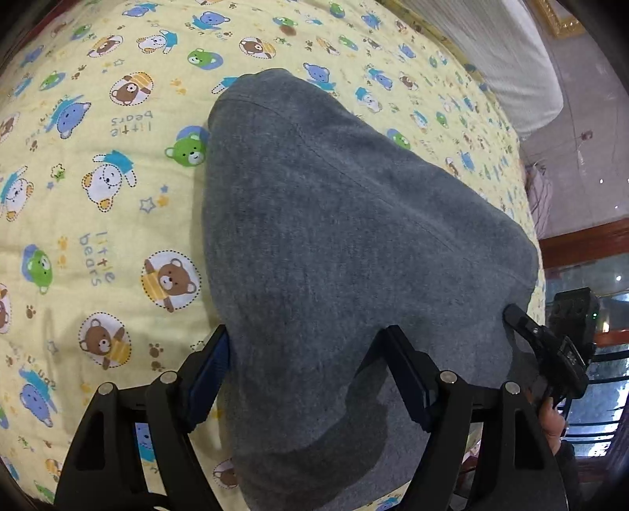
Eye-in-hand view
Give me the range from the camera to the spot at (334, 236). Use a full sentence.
The camera is separated from the spot at (334, 236) by 11.1 cm.
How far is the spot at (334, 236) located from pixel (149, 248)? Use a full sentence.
Going straight from the spot at (334, 236) to pixel (149, 248) covers 9.4 cm.
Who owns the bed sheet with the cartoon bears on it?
Can't tell from the photo
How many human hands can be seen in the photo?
Just one
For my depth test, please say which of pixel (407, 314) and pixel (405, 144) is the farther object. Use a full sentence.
Given pixel (407, 314) and pixel (405, 144), the farther one from the lens is pixel (405, 144).
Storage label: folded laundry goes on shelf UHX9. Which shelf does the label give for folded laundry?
The label says folded laundry goes on shelf UHX9.
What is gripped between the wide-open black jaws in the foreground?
Nothing
